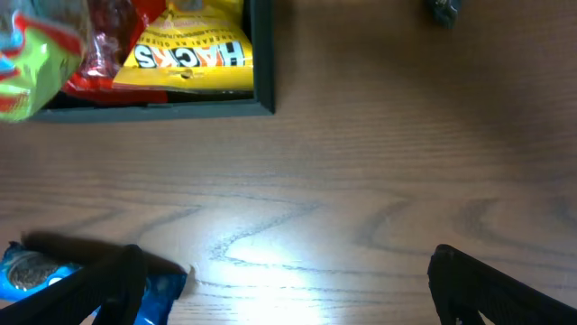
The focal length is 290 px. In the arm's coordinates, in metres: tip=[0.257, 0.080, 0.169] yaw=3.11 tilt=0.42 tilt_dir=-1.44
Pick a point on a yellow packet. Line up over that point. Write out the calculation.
Yellow packet: at (195, 54)
Where the gripper would land: (300, 195)
Error right in the picture ≈ -0.081 m
Error up in the picture ≈ 0.115 m
Picture right, in the arm's axes = (cos(yaw), sin(yaw)) = (cos(3.11), sin(3.11)) = (-1.000, 0.032)
Picture up, in the arm's axes = (-sin(yaw), cos(yaw)) = (-0.032, -1.000)
Move = error right · picture right + error up · picture up = -0.081 · (-1.000, 0.032) + 0.115 · (-0.032, -1.000) = (0.077, -0.118) m
Target = tip + move = (0.257, 0.080) + (0.077, -0.118) = (0.334, -0.038) m
Distance to move = √(0.077² + (-0.118)²) = 0.141 m
Lined up already (within 0.02 m)? 0.141 ≥ 0.02, so no
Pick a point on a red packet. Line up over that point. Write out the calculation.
Red packet: at (114, 41)
Where the gripper would land: (300, 195)
Error right in the picture ≈ -0.151 m
Error up in the picture ≈ 0.129 m
Picture right, in the arm's axes = (cos(yaw), sin(yaw)) = (cos(3.11), sin(3.11)) = (-1.000, 0.032)
Picture up, in the arm's axes = (-sin(yaw), cos(yaw)) = (-0.032, -1.000)
Move = error right · picture right + error up · picture up = -0.151 · (-1.000, 0.032) + 0.129 · (-0.032, -1.000) = (0.147, -0.134) m
Target = tip + move = (0.257, 0.080) + (0.147, -0.134) = (0.404, -0.054) m
Distance to move = √(0.147² + (-0.134)²) = 0.199 m
Lined up already (within 0.02 m)? 0.199 ≥ 0.02, so no
